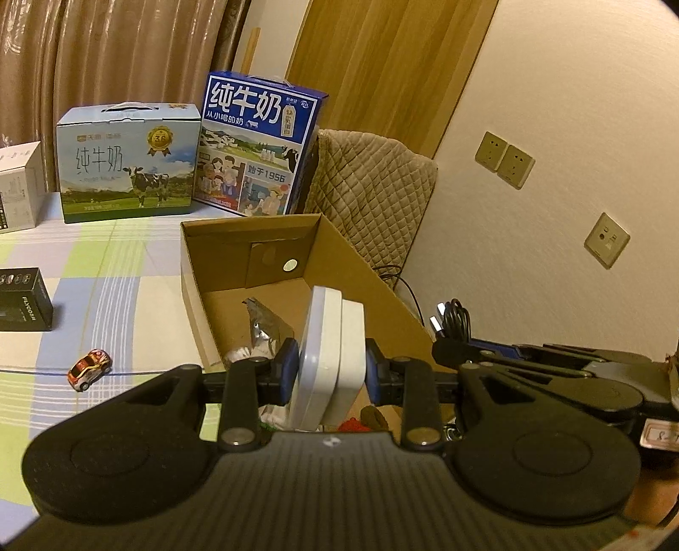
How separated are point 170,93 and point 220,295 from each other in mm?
1178

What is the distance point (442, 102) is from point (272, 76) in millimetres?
469

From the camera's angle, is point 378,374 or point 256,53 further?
point 256,53

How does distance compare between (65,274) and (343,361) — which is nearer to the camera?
(343,361)

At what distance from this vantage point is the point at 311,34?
524 mm

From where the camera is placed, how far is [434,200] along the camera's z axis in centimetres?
92.4

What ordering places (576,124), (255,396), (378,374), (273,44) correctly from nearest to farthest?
(255,396) < (378,374) < (576,124) < (273,44)

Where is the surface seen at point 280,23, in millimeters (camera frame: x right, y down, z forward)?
(-127, -614, 600)

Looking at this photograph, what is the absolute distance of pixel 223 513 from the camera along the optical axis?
0.04 metres

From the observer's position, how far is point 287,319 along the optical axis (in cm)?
47.4

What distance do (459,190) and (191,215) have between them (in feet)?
2.30

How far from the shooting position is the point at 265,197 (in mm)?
617

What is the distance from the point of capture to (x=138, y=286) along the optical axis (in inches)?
16.62

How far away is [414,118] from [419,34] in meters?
0.24

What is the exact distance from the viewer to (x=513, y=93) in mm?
624

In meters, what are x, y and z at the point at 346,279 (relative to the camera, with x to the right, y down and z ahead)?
(0.019, 0.010, 0.447)

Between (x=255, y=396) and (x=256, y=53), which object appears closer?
(x=255, y=396)

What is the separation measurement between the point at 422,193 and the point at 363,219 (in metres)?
0.21

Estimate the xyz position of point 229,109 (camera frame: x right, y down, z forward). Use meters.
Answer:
(-0.190, -0.302, 0.512)

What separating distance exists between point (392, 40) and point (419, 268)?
2.253 feet

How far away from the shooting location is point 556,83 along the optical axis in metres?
0.51

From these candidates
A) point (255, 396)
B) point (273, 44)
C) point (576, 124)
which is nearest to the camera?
point (255, 396)

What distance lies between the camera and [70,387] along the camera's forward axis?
0.27 metres
